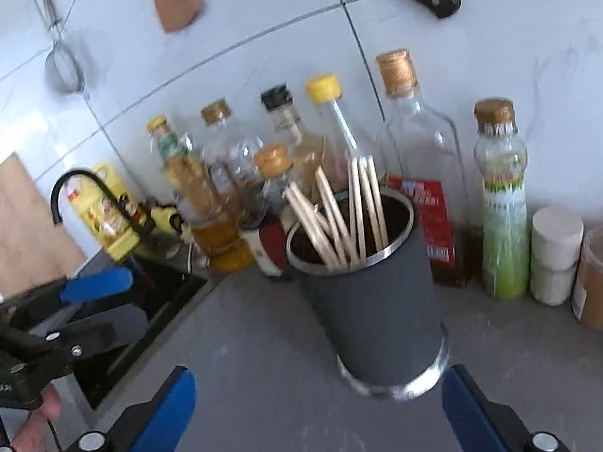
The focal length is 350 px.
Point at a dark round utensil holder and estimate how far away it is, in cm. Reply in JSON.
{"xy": [376, 310], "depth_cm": 23.9}
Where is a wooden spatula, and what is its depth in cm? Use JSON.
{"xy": [178, 2], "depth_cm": 32.5}
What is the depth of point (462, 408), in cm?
9.5
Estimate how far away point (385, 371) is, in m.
0.293
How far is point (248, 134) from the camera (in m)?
0.389
